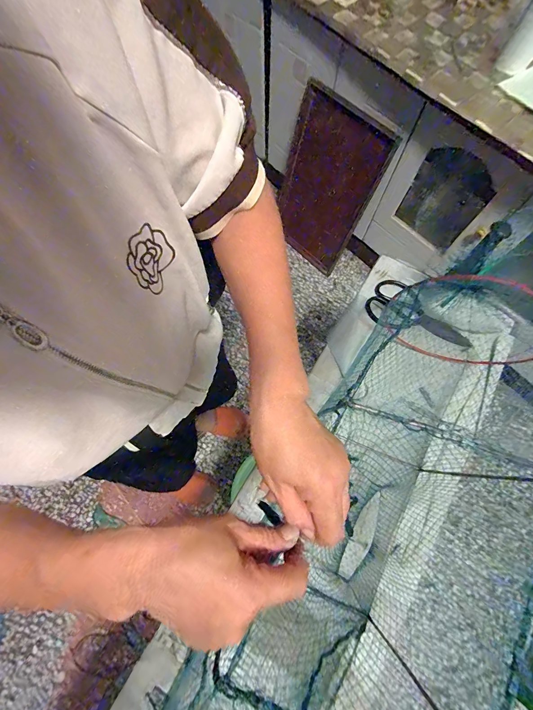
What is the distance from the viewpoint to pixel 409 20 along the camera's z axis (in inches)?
32.09

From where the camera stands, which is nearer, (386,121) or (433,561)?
(386,121)

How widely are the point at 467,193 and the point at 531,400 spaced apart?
2.686ft

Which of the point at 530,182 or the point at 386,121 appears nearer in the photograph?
the point at 530,182

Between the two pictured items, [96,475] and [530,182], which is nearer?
[96,475]

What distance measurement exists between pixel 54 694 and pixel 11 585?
50.02 inches

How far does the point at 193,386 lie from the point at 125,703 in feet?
1.472

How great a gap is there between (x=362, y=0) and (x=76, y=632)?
6.692ft

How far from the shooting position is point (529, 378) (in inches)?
44.83

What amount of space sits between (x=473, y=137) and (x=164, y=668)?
121.3 centimetres

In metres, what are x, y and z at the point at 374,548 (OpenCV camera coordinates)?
(0.166, 0.298, 0.475)

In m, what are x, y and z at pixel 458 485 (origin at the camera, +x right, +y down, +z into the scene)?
(0.707, 0.483, 1.139)

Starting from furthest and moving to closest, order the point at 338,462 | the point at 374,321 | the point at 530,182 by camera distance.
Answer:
the point at 530,182 → the point at 374,321 → the point at 338,462

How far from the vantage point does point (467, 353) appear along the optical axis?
58.4cm

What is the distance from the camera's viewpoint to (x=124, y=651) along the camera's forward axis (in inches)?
38.82

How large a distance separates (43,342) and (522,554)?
1502 mm

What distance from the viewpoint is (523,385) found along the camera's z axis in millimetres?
1171

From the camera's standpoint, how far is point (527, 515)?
1104mm

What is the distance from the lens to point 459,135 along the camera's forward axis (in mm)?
783

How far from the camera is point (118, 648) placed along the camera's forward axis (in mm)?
990

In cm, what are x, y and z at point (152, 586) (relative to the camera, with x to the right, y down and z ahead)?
(-7.1, 14.4, 19.2)

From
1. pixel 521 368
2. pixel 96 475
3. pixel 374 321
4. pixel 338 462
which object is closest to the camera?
pixel 338 462

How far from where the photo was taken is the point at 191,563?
19.9 centimetres
